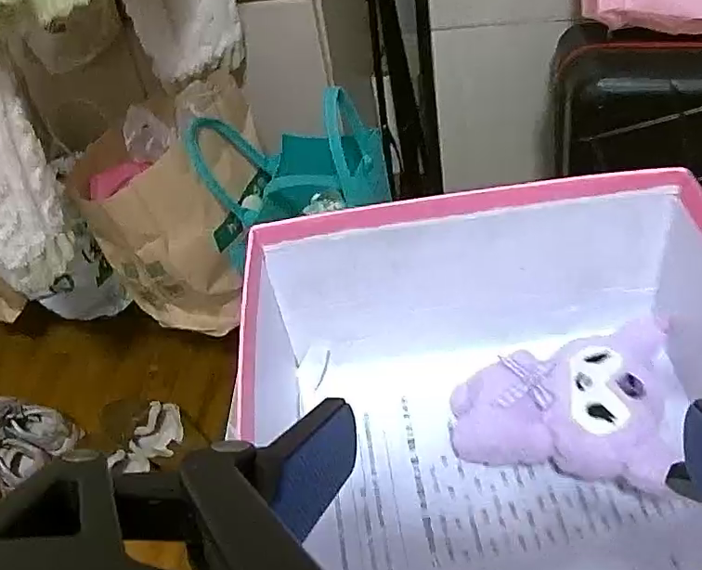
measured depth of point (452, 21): 97.7 cm
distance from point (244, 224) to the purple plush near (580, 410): 77.2 cm
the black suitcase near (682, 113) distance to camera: 80.4 cm
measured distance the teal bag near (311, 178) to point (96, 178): 35.6 cm
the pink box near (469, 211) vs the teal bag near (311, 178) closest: the pink box
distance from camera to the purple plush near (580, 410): 29.4 cm
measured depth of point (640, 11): 78.2 cm
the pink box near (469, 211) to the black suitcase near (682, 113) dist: 65.1 cm
